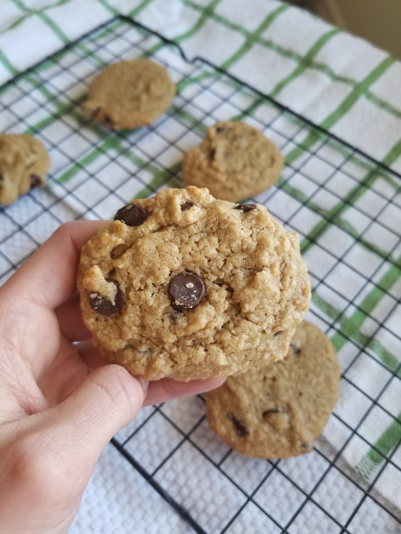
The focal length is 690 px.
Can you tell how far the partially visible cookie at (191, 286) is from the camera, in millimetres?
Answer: 201 mm
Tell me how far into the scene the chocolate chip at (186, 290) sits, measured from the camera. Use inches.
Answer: 7.9 in
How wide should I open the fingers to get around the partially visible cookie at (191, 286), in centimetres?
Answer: 6.8 cm
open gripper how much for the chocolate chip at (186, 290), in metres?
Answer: 0.011 m
